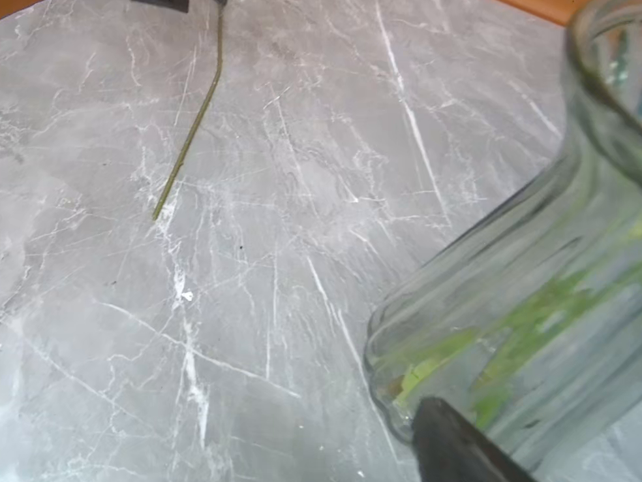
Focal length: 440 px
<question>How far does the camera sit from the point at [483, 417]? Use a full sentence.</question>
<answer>Judging by eye, the point at [483, 417] is 9.3 inches from the camera.</answer>
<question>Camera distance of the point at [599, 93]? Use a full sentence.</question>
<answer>The point at [599, 93] appears at a camera distance of 4.9 inches.</answer>
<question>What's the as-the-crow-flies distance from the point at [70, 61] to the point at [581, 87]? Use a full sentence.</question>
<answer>The distance separating the point at [70, 61] and the point at [581, 87] is roughly 17.3 inches.</answer>
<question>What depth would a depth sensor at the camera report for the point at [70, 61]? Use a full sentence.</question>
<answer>In this image, the depth of the point at [70, 61] is roughly 15.5 inches.</answer>
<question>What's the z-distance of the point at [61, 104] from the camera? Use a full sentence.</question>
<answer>Along the camera's viewing axis, the point at [61, 104] is 14.2 inches out.</answer>
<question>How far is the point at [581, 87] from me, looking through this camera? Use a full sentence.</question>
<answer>From the viewpoint of this photo, the point at [581, 87] is 5.0 inches away.</answer>
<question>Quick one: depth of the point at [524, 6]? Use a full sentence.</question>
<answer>Looking through the camera, the point at [524, 6] is about 23.9 inches away.</answer>
